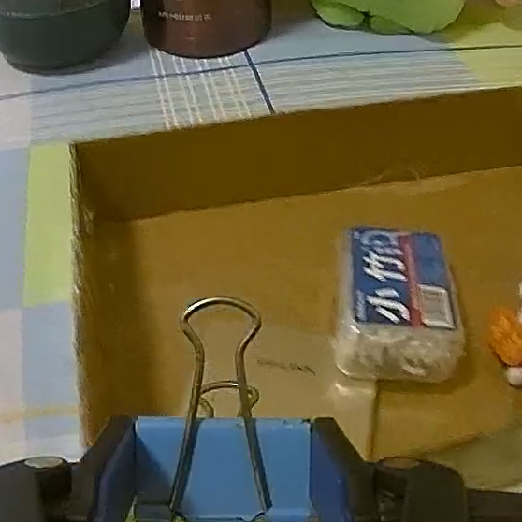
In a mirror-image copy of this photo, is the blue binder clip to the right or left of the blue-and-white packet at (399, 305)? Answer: right
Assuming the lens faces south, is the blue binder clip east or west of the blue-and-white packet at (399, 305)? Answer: east
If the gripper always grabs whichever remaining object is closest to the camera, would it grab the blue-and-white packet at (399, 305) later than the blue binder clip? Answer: yes
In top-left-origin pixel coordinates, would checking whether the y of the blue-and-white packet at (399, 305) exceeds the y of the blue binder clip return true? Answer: no
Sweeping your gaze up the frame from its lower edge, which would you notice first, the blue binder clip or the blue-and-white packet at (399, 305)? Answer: the blue binder clip
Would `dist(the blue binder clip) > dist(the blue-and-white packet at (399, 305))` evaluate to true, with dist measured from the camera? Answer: no
